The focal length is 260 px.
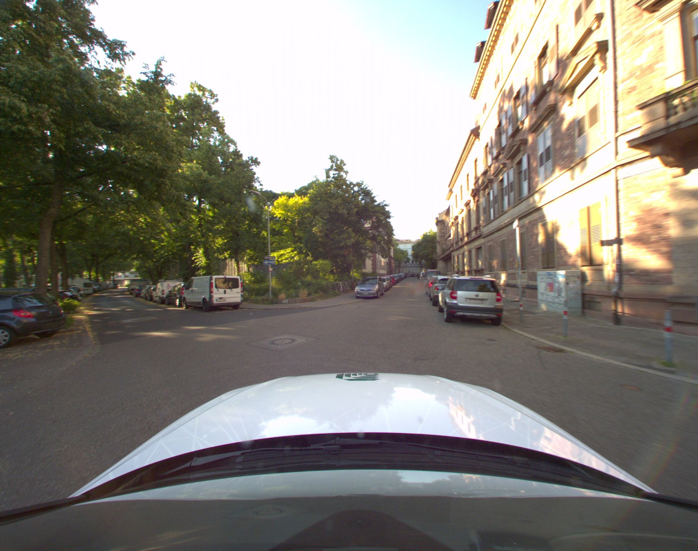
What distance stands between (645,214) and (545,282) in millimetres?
4137

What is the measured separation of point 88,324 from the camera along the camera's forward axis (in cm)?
1158

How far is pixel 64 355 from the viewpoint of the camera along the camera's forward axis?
627 centimetres

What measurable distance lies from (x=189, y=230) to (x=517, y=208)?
2463cm

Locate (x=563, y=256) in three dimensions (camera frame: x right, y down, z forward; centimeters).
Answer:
(839, -69, 1046)

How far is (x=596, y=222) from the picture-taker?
8.49 m

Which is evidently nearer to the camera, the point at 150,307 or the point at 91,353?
the point at 91,353

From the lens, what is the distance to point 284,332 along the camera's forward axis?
7.68m

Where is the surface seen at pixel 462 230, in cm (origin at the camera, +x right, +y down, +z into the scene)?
(1259, -499, 3025)

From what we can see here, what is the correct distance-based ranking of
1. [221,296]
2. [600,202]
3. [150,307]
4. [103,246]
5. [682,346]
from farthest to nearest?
1. [103,246]
2. [150,307]
3. [221,296]
4. [600,202]
5. [682,346]

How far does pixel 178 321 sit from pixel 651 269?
15912 millimetres

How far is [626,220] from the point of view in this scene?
745cm

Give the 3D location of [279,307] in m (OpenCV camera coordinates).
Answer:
(-4.25, 1.93, 15.00)

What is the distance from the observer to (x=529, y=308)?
1162 centimetres

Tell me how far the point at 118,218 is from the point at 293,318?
46.3ft

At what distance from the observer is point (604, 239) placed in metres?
8.19

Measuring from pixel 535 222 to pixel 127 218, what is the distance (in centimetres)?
2328

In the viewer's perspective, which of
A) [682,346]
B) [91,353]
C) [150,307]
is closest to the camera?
[682,346]

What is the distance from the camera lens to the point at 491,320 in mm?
8660

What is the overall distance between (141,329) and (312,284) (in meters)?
11.1

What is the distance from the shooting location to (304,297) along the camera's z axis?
17107mm

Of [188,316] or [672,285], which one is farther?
[188,316]

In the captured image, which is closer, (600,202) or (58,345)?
(58,345)
